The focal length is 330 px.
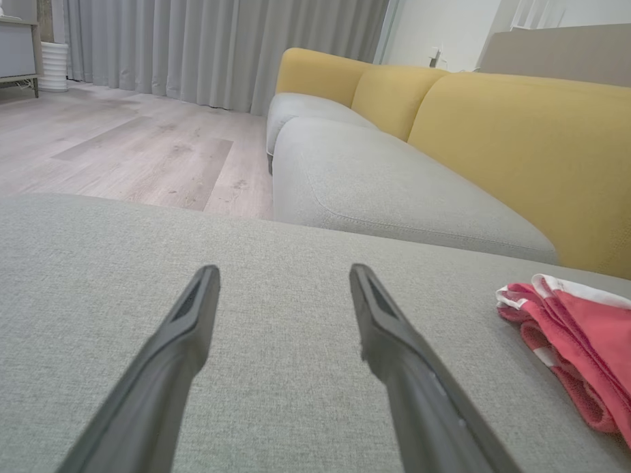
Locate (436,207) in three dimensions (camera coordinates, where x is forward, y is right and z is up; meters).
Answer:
(0.713, 0.247, 0.059)

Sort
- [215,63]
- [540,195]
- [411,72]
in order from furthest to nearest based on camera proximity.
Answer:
[215,63]
[411,72]
[540,195]

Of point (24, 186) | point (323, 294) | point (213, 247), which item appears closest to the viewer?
point (323, 294)

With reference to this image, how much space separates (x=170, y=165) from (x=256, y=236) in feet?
4.68

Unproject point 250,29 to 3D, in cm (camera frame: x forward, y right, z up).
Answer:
(322.5, -63.0, 201.4)

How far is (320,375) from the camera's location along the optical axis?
0.22 metres

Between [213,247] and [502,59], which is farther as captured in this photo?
[502,59]

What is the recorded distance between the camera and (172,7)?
3.04m

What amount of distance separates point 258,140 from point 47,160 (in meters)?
1.44

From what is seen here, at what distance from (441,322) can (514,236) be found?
1.682ft

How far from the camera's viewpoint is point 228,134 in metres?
2.46

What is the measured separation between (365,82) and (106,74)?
2611mm

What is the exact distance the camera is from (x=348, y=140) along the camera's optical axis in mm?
1155

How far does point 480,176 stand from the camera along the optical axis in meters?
1.11

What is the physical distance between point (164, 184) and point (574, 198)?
1376mm

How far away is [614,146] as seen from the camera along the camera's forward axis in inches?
28.62

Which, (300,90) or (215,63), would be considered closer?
(300,90)

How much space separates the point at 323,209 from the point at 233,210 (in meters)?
0.75

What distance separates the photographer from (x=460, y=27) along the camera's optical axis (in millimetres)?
2006

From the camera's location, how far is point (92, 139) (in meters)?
1.71

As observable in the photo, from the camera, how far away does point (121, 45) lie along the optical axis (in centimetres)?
310.5

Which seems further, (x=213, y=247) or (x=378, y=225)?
(x=378, y=225)

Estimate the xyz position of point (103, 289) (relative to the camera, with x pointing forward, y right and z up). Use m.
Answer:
(0.240, -0.164, -0.041)
